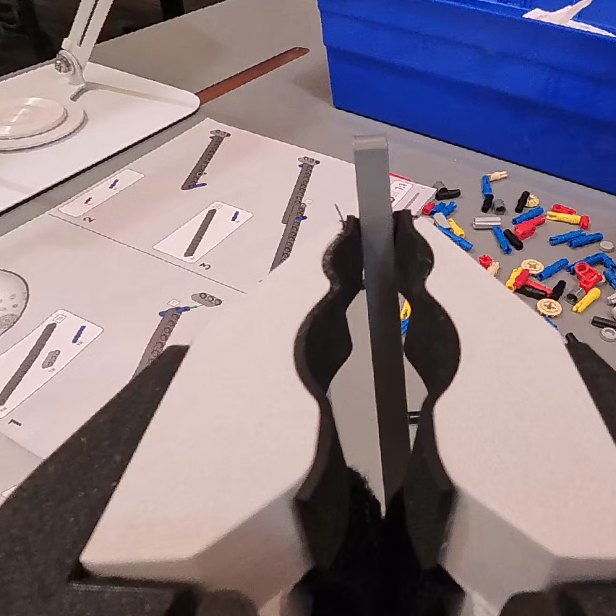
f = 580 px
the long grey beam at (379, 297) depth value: 14.1 cm
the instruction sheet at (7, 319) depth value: 30.5 cm
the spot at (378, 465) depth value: 23.6 cm
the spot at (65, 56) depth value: 49.2 cm
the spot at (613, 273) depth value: 30.5 cm
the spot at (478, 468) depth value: 7.3 cm
